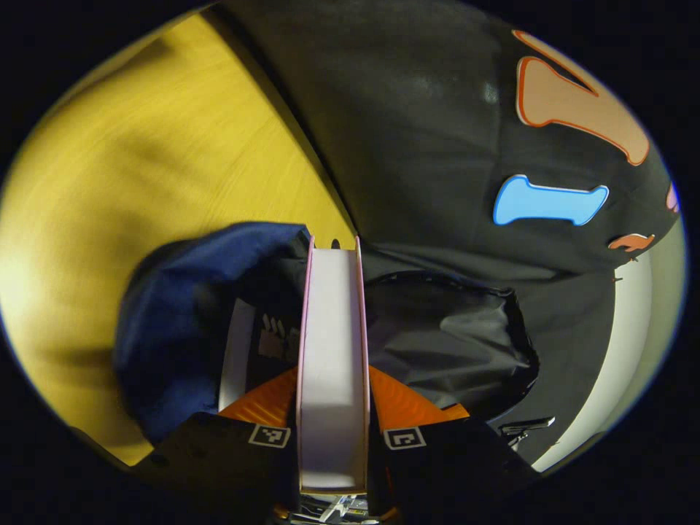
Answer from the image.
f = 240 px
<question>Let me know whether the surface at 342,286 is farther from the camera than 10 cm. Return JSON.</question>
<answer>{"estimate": true}</answer>
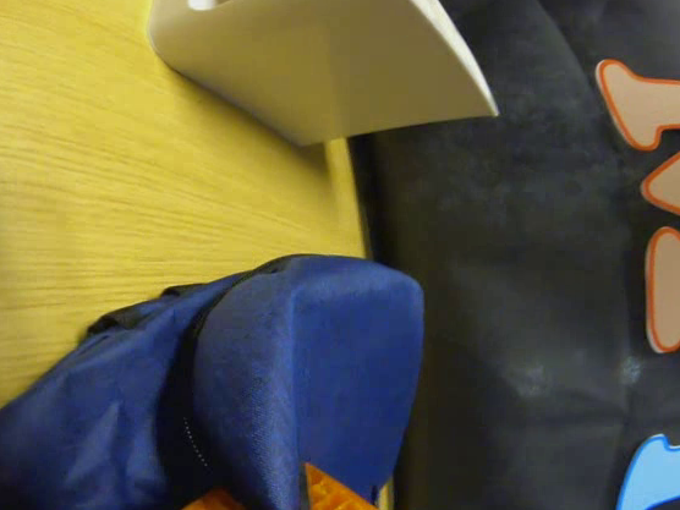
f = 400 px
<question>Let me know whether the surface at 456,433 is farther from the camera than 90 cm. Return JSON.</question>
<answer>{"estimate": false}</answer>
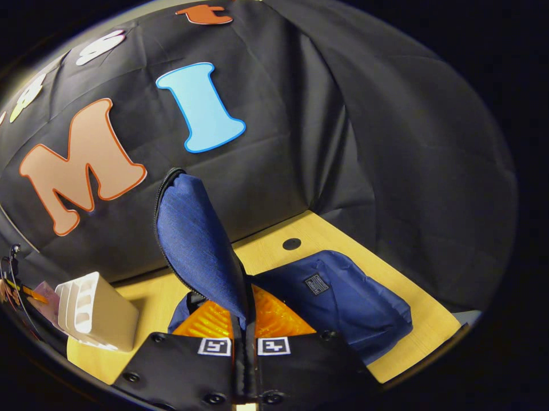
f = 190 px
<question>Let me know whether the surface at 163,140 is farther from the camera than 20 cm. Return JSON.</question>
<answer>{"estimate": true}</answer>
